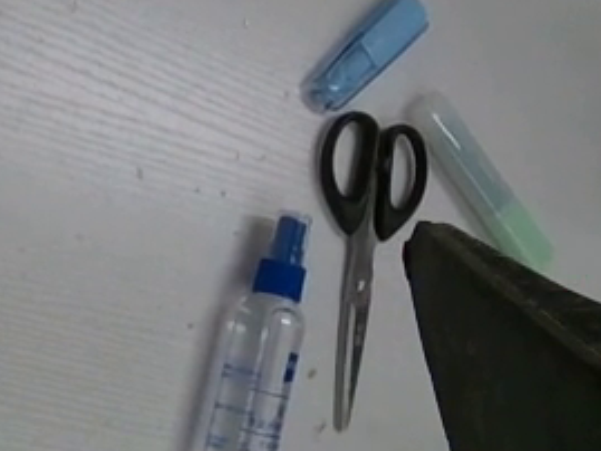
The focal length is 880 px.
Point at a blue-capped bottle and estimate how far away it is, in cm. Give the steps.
Position in the image: (235, 438)
Endpoints: (215, 346), (295, 365)
Size in the image = √((295 - 215)² + (365 - 346)²) = 82 px
Physical size ≈ 3.7 cm
Distance from the camera = focal length · physical size / size in the image = 880 · 3.7 / 82 = 39.7 cm
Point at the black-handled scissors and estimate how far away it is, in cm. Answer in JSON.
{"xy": [365, 208], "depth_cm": 43.9}
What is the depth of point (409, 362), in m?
0.45
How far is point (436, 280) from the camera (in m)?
0.14
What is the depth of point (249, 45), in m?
0.42
